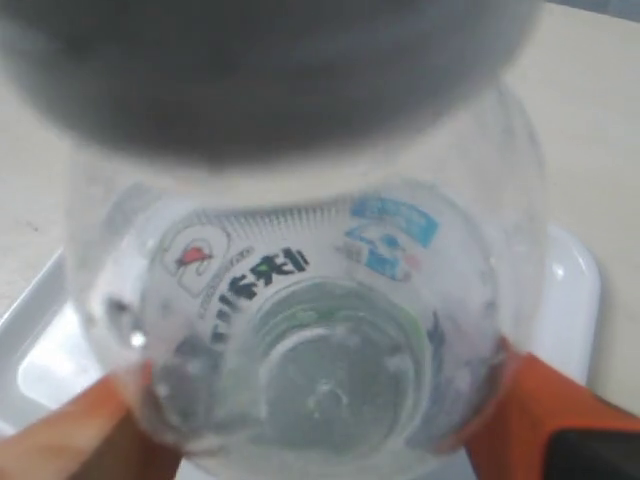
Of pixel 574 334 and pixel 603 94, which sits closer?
pixel 574 334

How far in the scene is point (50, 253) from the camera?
0.256 m

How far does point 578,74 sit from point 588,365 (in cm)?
18.4

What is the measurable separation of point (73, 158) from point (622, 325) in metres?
0.296

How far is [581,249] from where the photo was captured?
23.8 cm

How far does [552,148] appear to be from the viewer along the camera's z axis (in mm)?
275

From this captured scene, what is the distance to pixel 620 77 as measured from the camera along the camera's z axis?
0.300m

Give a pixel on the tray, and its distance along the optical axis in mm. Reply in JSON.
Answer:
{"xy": [572, 290], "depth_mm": 225}

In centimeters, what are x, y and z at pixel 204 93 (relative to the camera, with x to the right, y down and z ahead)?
(-7.0, -7.8, 30.4)

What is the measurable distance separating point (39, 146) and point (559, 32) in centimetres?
33.5

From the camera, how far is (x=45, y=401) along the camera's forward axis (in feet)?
0.709

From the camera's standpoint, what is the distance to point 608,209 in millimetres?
252

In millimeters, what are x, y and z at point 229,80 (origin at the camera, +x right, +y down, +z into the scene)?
(-55, -86, 304)

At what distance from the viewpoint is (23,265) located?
0.254m

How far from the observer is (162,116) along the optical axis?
12.03 inches

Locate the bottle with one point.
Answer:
[301, 301]

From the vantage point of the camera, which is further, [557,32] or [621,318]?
[557,32]

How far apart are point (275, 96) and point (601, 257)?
7.83 inches
